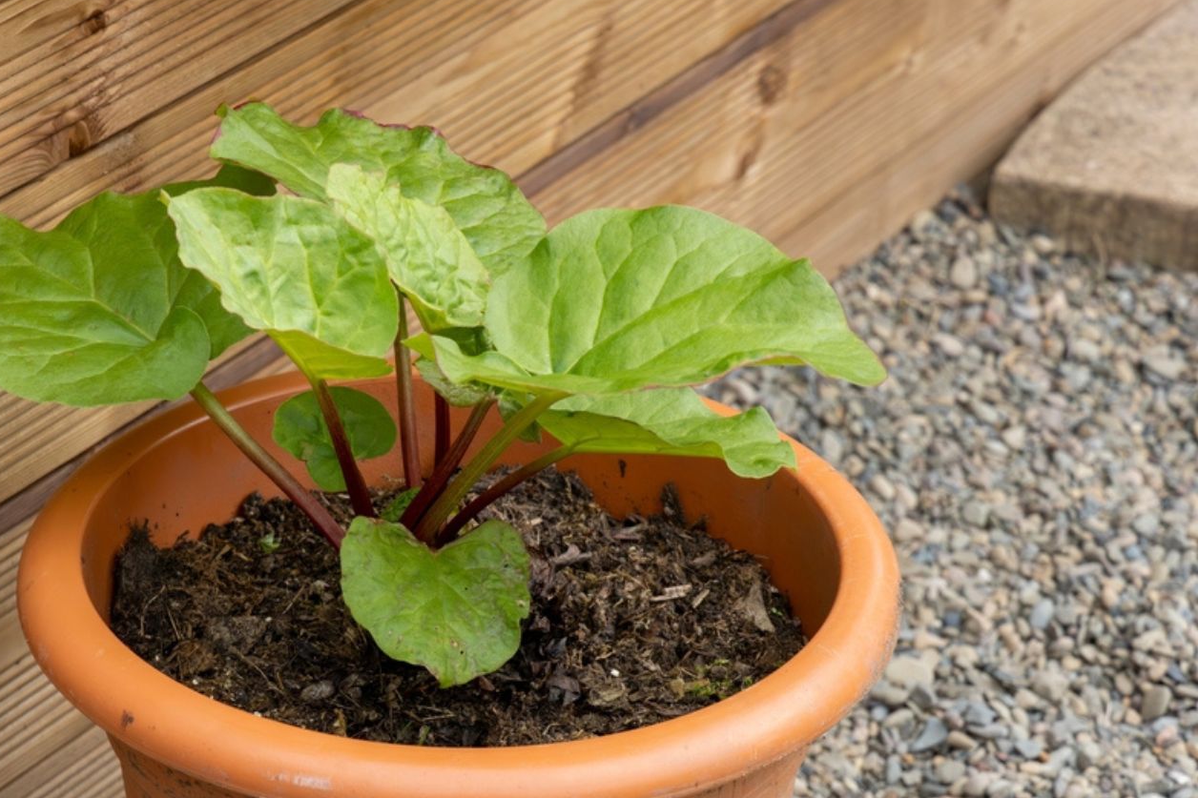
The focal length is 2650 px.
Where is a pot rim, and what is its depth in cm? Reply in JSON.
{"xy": [444, 768], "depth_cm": 110.3}
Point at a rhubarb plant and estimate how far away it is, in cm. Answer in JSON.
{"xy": [347, 316], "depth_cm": 112.8}
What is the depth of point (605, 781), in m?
1.105
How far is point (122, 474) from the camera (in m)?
1.295
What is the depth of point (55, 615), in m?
1.192
